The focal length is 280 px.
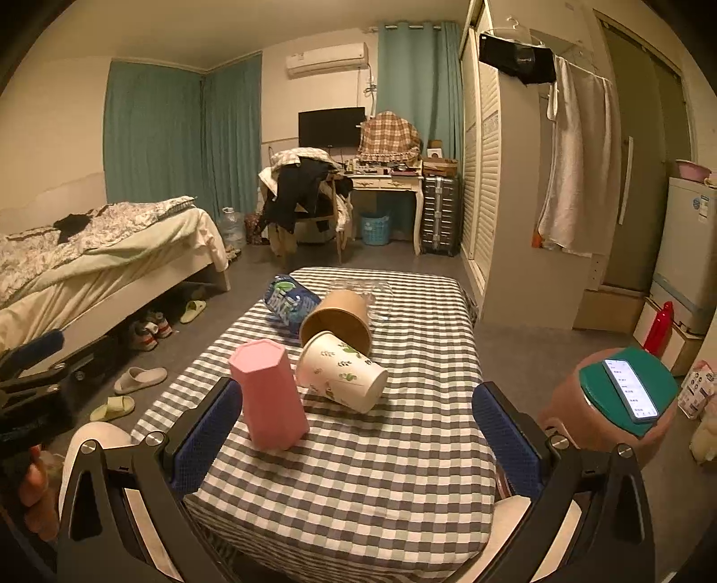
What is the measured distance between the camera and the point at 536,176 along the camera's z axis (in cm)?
96.8

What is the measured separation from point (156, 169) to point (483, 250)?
10.894ft

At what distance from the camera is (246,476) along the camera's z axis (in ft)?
0.644

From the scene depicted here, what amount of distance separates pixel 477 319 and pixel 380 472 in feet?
4.422

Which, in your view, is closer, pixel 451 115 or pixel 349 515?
pixel 349 515

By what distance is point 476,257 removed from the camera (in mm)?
1867

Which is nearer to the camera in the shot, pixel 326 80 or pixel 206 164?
pixel 326 80

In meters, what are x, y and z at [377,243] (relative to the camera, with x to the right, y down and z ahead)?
(0.186, -0.559, 2.637)

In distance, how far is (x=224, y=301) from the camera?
161.9 centimetres

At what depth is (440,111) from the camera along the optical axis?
83.48 inches

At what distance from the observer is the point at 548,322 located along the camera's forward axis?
1260 millimetres

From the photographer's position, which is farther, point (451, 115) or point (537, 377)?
point (451, 115)

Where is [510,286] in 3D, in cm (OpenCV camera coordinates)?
(76.4, -7.2, 123.8)

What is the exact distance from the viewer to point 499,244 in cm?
116.4

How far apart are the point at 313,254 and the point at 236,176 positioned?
175.2cm

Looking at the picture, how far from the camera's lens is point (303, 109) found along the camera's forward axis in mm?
2422

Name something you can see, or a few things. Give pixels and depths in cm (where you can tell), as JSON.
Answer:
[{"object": "phone", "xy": [627, 389]}, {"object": "white leaf-print paper cup", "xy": [342, 372], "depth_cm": 26.1}, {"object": "brown paper cup", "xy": [338, 318], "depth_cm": 34.5}, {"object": "checked table", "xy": [359, 471], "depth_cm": 21.1}, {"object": "pink hexagonal cup", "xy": [269, 394], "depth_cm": 20.9}]

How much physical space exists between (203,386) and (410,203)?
252.1 cm
